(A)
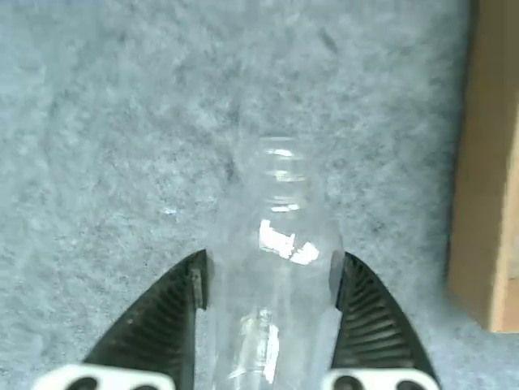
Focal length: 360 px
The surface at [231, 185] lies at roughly eighteen centimetres from the camera.
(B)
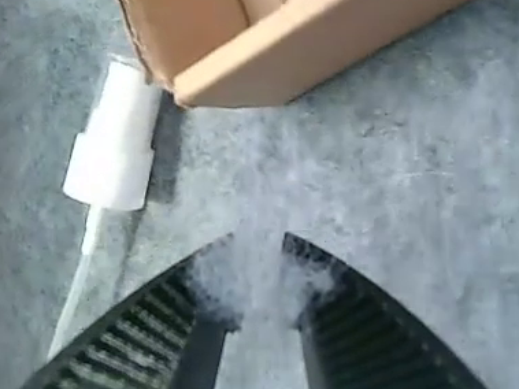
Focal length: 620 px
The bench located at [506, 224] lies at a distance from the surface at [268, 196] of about six centimetres.
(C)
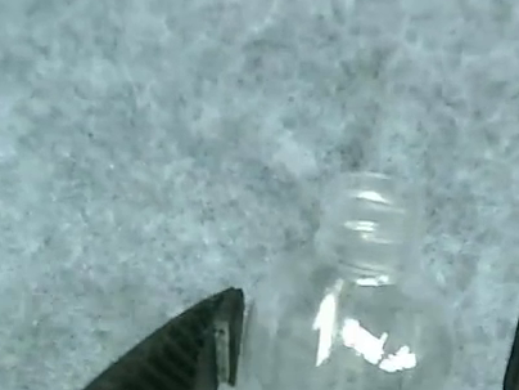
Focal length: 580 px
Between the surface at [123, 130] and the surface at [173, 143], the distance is one centimetre.
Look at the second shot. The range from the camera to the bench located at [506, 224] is thirteen centimetres.
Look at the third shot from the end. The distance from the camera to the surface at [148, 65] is sixteen centimetres.
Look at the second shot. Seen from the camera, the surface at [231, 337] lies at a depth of seventeen centimetres.
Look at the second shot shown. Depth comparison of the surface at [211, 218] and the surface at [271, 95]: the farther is the surface at [211, 218].
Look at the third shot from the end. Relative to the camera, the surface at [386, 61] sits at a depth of sixteen centimetres.
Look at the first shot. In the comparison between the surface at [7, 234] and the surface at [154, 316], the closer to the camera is the surface at [154, 316].
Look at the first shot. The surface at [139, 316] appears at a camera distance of nine centimetres.
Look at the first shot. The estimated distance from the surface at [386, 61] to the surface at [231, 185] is nine centimetres.
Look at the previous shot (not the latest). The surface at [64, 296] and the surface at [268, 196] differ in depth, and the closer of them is the surface at [268, 196].
